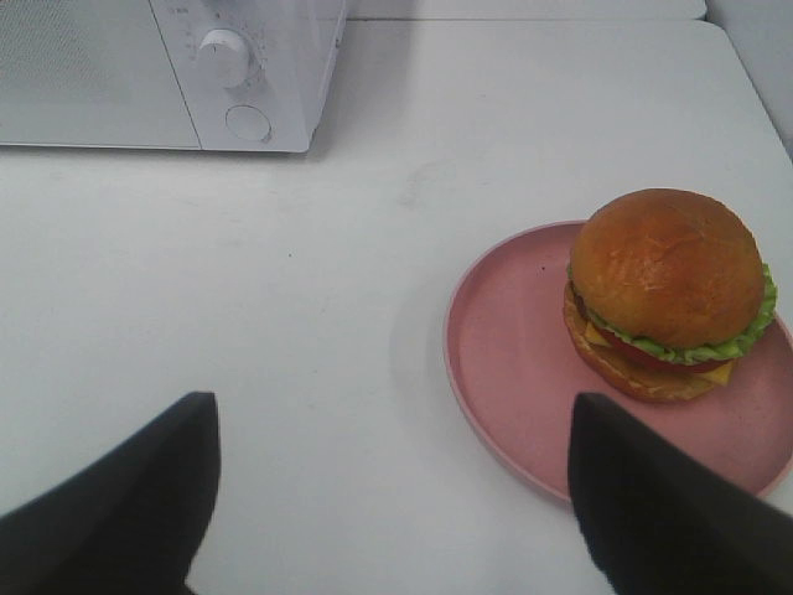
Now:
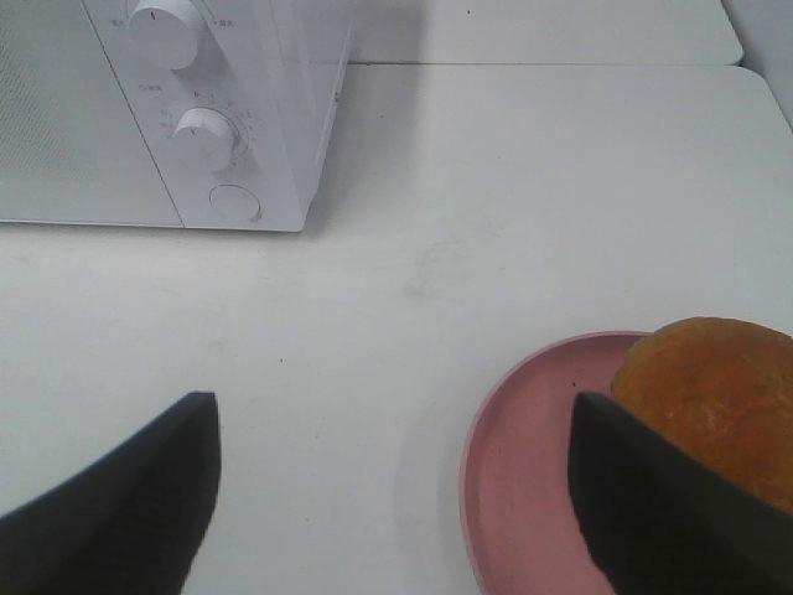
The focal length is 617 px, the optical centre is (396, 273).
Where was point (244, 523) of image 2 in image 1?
[260, 375]
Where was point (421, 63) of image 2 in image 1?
[415, 19]
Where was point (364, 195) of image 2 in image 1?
[363, 126]
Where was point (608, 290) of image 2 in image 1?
[577, 199]
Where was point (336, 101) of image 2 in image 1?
[337, 47]
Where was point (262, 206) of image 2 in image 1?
[272, 127]
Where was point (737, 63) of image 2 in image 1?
[702, 18]
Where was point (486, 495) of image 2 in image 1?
[466, 351]
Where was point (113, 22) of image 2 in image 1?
out of view
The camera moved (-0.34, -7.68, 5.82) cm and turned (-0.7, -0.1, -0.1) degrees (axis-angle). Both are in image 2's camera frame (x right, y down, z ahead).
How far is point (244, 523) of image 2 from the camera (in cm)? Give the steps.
Same point in image 1: (260, 375)
Lens distortion: small
Without the rotation = (260, 375) rotated by (0.7, 0.1, 0.1) degrees = (261, 367)
Shift in y = 367 - 523 = -156 px
Pixels from centre = 367 - 273 = 94 px
Depth = (focal length × move down - pixels from centre × move ahead) / shift = (617 × (-7.68) - 94 × 5.82) / (-156) = (-4738.56 - 547.08) / (-156) = -5285.64 / (-156) = 33.9 cm
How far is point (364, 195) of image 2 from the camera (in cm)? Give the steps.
Same point in image 1: (363, 126)
Lens distortion: small
Without the rotation = (363, 126) rotated by (0.7, 0.1, 0.1) degrees = (364, 118)
Shift in y = 118 - 195 = -77 px
Pixels from centre = 118 - 273 = -155 px
Depth = (focal length × move down - pixels from centre × move ahead) / shift = (617 × (-7.68) - (-155) × 5.82) / (-77) = (-4738.56 - (-902.1)) / (-77) = -3836.46 / (-77) = 49.8 cm
